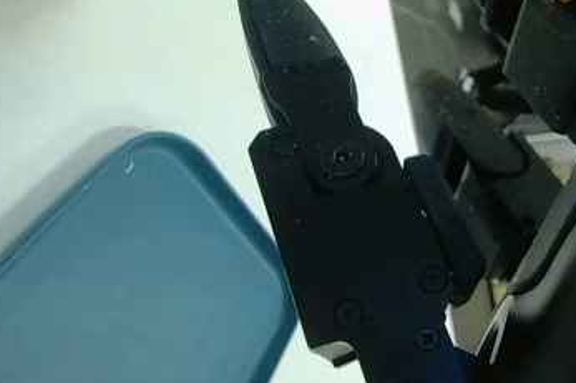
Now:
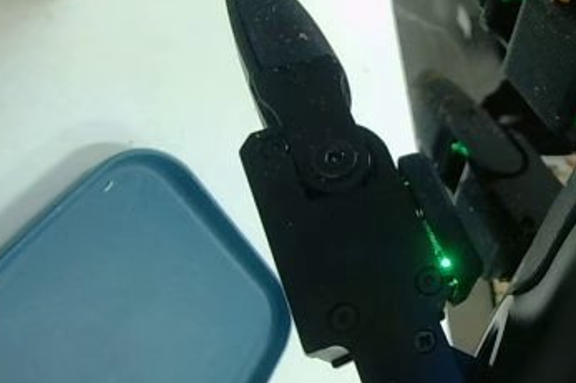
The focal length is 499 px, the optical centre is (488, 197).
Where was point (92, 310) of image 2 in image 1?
[117, 286]
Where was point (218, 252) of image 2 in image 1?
[231, 234]
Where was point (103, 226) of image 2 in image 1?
[125, 206]
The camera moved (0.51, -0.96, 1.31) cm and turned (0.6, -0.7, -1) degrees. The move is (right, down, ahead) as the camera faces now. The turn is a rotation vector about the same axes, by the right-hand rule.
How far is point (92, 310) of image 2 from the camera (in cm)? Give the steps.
Same point in image 1: (117, 286)
Lens distortion: small
Corrected for the turn = (117, 286) rotated by (-0.6, 0.7, 1) degrees = (124, 284)
Disparity in x = 124 − 92 = 32 px
Pixels from centre = 124 − 488 = -364 px
Depth = (focal length × move right − pixels from centre × move ahead) ÷ disparity = (499 × 0.51 − (-364) × 1.31) ÷ 32 = (254.49 − (-476.84)) ÷ 32 = 731.33 ÷ 32 = 22.9 cm
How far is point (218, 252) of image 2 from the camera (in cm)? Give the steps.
Same point in image 1: (231, 234)
Lens distortion: small
Corrected for the turn = (231, 234) rotated by (-0.6, 0.7, 1) degrees = (238, 235)
Disparity in x = 238 − 218 = 20 px
Pixels from centre = 238 − 488 = -250 px
Depth = (focal length × move right − pixels from centre × move ahead) ÷ disparity = (499 × 0.51 − (-250) × 1.31) ÷ 20 = (254.49 − (-327.5)) ÷ 20 = 581.99 ÷ 20 = 29.1 cm
